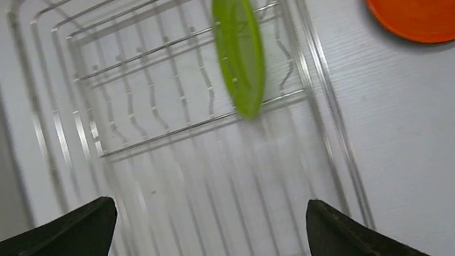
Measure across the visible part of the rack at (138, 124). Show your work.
Actual span ≈ 38.5 cm
Opposite edges: (52, 171), (316, 103)
Apparent span = √((316 - 52)² + (171 - 103)²) = 273 px
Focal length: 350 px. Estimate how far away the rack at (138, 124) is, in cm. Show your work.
Depth = focal length · actual span / apparent span = 350 · 38.5 / 273 = 49.4 cm
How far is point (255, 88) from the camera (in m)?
0.340
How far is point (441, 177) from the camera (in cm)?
39.5
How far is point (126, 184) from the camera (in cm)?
48.3
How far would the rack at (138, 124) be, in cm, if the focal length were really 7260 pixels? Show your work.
Depth = focal length · actual span / apparent span = 7260 · 38.5 / 273 = 1023.8 cm
